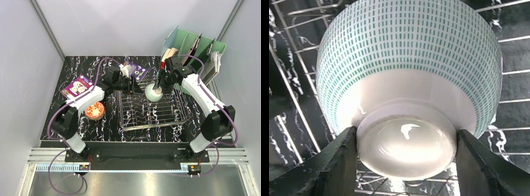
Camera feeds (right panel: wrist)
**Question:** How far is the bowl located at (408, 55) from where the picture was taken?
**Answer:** 0.131 meters or so.

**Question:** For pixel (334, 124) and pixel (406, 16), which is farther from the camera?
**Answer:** Pixel (334, 124), I'd say.

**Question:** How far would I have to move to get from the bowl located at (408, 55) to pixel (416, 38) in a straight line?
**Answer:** Around 0.009 meters.

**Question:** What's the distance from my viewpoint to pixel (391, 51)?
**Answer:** About 0.132 meters from the camera.

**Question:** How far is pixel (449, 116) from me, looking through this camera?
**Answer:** Somewhere near 0.136 meters.

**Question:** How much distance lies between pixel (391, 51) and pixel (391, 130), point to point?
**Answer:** 0.035 meters or so.

